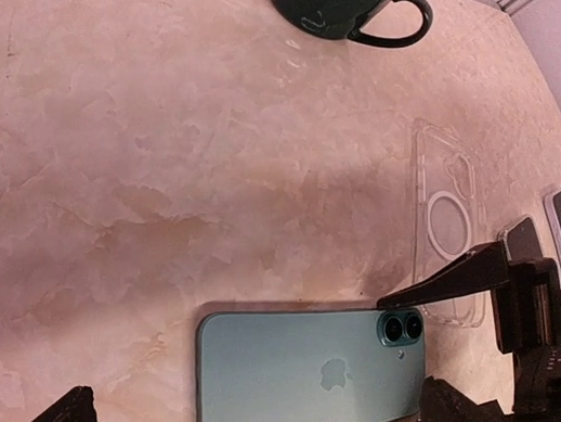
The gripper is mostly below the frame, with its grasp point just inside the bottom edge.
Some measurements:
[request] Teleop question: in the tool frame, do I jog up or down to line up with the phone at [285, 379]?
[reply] Down.
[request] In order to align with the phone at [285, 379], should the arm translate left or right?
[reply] Right.
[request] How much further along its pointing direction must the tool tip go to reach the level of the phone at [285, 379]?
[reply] 0.066 m.
